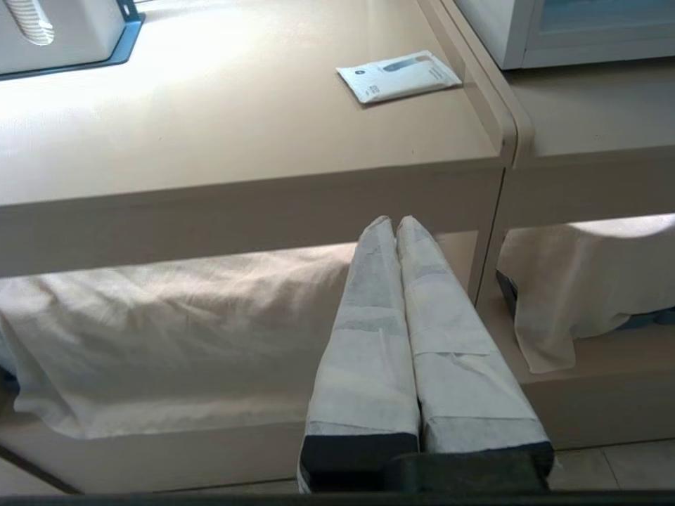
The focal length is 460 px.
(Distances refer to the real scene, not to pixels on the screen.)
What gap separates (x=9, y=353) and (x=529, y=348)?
89.2cm

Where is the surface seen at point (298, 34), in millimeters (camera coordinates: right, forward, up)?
(-55, 654, 311)

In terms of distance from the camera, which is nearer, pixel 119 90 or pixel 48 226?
pixel 48 226

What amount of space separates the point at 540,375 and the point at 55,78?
2.863ft

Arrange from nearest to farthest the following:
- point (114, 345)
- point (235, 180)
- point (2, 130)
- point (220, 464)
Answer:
1. point (235, 180)
2. point (2, 130)
3. point (114, 345)
4. point (220, 464)

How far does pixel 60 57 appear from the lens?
624mm

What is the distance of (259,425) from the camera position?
808mm

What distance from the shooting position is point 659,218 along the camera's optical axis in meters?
0.686

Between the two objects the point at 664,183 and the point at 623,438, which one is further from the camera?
the point at 623,438

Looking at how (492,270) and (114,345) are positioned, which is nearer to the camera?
(492,270)

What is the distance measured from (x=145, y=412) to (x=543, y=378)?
27.38 inches

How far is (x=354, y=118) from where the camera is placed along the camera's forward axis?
1.589ft

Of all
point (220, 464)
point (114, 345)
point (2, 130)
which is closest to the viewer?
point (2, 130)

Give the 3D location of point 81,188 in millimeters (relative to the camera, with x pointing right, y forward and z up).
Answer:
(-241, 439, 60)

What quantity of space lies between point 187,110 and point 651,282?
0.748 meters

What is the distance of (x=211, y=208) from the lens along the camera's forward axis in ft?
1.464

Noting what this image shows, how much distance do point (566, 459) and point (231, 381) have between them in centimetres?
81.4

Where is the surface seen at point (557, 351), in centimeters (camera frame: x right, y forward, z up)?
(39.0, 78.8, -17.4)

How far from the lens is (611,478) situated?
3.329ft

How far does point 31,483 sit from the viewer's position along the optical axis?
922 mm

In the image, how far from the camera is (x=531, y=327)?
0.803 m

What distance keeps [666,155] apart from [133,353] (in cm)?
79.9

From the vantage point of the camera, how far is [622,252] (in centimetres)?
69.0
